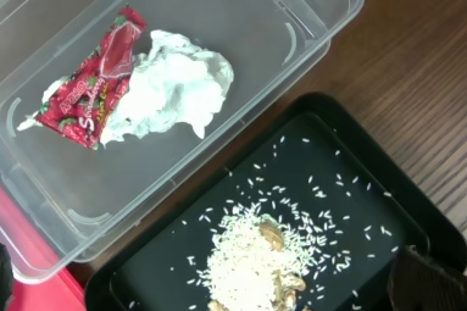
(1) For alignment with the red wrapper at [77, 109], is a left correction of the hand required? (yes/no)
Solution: yes
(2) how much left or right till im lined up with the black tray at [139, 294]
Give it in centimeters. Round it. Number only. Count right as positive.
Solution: -6
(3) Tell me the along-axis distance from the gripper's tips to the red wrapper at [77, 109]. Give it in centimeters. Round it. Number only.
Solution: 24
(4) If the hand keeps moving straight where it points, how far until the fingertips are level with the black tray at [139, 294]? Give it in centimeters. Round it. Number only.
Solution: 18
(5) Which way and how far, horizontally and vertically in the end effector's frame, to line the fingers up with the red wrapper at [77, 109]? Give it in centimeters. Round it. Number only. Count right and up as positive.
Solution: -11, -6
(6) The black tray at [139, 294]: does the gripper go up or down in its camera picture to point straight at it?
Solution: down
